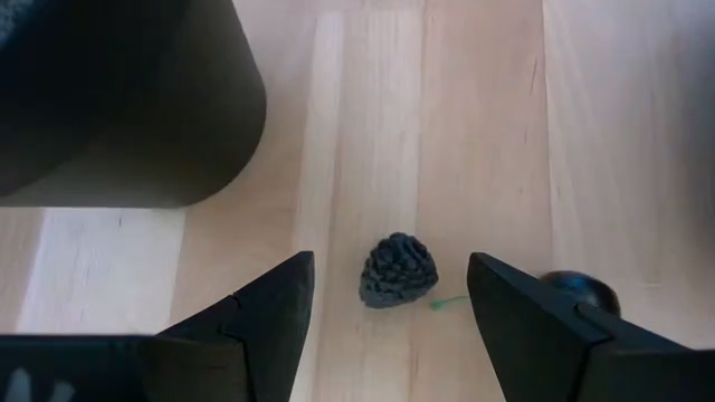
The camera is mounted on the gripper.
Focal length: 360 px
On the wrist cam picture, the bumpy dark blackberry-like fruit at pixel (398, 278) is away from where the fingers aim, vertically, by 0.6 cm down.
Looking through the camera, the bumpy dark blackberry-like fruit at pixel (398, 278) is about 11.5 cm away.
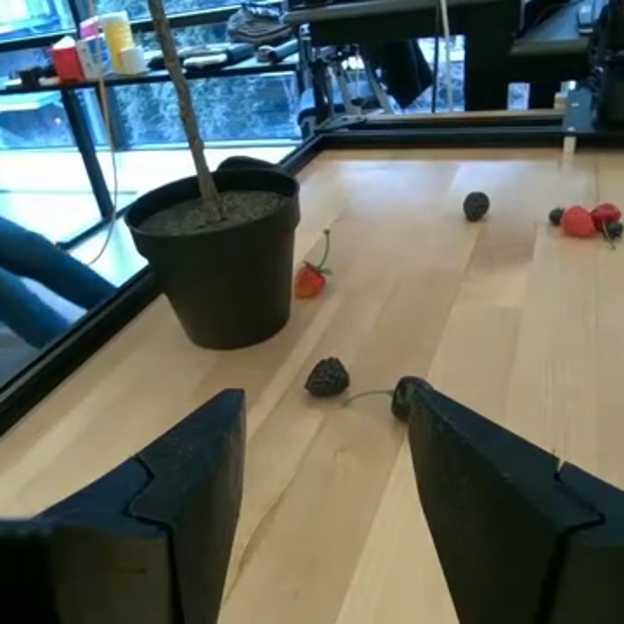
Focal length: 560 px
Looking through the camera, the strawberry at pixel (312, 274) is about 43.7 cm away.
